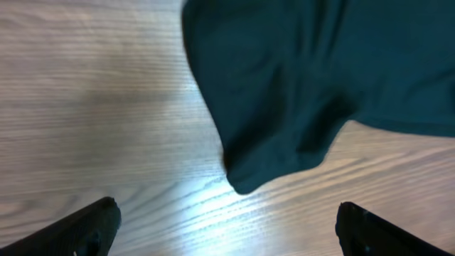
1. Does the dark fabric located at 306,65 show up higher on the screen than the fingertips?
yes
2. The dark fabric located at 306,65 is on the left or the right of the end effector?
right
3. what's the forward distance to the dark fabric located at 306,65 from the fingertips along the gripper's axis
roughly 17.2 cm
